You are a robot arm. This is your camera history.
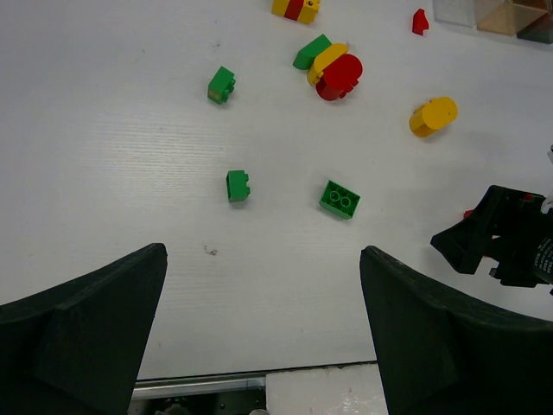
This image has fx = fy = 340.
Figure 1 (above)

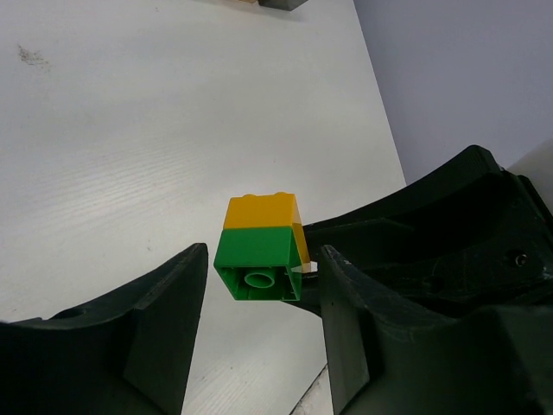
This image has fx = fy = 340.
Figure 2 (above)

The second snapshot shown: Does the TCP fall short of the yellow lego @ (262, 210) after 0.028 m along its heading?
nope

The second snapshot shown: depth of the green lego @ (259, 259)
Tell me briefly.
It's 0.134 m away.

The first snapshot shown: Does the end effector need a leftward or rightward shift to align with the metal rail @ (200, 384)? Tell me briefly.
Left, judging by the image.

